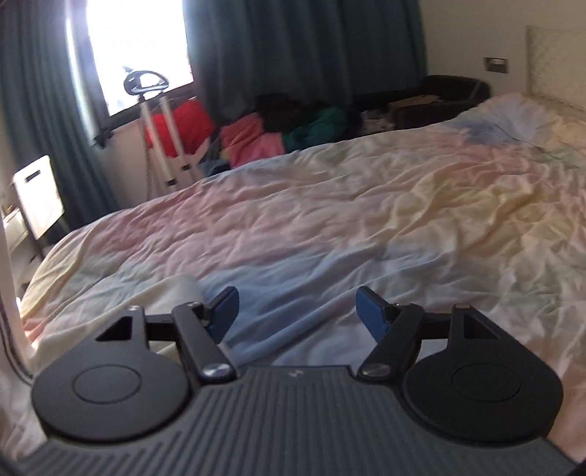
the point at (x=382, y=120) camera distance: 1.4m.
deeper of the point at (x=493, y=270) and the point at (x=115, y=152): The point at (x=115, y=152).
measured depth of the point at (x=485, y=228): 0.4m.
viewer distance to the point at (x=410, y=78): 1.6m.
